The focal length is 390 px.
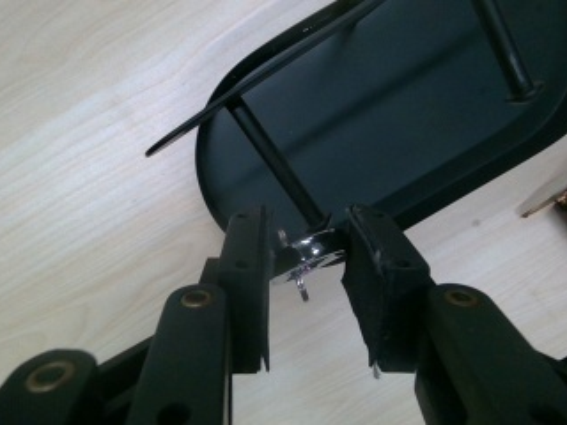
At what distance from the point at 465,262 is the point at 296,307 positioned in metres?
0.139

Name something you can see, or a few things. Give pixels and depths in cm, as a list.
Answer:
- small silver metal clasp [307,257]: 11.0 cm

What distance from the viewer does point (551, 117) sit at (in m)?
0.288

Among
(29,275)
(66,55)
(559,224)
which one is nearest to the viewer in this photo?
(66,55)

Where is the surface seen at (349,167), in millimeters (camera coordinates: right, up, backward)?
(49, 33, -285)

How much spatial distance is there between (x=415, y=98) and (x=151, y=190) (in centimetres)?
20.1

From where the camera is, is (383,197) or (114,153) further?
(383,197)

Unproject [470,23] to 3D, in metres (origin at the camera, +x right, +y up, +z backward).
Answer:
(0.129, 0.131, -0.269)

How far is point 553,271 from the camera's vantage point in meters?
0.319

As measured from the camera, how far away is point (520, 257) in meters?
0.313

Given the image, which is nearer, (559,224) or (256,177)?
(256,177)

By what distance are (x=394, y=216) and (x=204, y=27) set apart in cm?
19.1

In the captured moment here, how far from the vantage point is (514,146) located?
0.291 metres

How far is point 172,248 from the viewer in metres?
0.286

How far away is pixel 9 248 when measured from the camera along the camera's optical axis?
275mm

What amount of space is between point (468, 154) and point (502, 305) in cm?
13.1

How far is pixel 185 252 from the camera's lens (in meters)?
0.287

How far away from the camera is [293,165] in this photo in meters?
0.280
